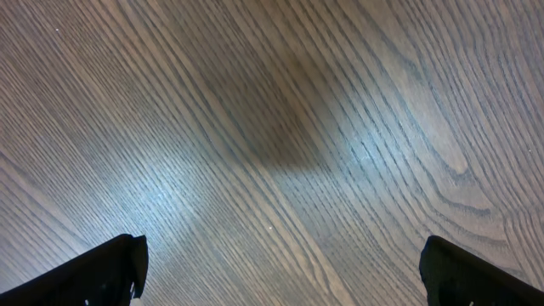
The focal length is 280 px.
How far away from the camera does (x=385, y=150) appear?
19.9 centimetres

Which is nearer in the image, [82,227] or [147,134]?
[147,134]

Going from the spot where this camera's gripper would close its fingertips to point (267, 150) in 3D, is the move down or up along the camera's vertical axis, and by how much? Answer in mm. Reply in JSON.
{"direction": "up", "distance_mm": 36}

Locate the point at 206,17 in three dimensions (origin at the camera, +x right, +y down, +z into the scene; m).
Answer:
(-0.044, -0.091, 0.182)

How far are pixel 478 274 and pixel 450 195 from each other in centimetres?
16.0

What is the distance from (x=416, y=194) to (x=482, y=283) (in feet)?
0.493

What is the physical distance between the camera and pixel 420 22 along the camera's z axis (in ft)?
0.580

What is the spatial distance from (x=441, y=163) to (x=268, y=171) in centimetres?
12.6

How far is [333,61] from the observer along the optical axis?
18.5 centimetres

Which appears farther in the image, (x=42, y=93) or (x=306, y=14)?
(x=42, y=93)

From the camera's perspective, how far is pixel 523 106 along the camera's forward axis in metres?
0.186

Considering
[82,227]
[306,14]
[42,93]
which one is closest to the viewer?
[306,14]

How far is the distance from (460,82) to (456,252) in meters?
0.150

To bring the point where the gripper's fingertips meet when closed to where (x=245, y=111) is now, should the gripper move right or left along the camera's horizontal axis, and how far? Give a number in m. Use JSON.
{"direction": "left", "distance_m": 0.019}

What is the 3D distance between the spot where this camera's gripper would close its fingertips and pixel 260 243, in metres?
0.133

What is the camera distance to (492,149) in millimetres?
195

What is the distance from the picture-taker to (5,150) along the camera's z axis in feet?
0.702

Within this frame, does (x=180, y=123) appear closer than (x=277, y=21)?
No

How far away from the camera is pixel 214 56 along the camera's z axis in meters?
0.188

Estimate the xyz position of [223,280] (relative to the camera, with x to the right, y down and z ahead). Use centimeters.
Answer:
(-4.2, 10.7, 23.3)

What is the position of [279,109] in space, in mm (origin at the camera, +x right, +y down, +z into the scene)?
(4, -31, 195)

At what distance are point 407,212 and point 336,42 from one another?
0.136m

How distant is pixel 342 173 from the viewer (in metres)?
0.205

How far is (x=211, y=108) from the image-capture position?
19.7cm

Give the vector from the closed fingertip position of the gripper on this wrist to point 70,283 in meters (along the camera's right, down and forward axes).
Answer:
(-0.046, -0.003, -0.032)

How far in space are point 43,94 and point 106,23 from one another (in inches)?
2.88

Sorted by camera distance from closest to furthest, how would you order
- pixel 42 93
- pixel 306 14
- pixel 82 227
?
pixel 306 14
pixel 42 93
pixel 82 227
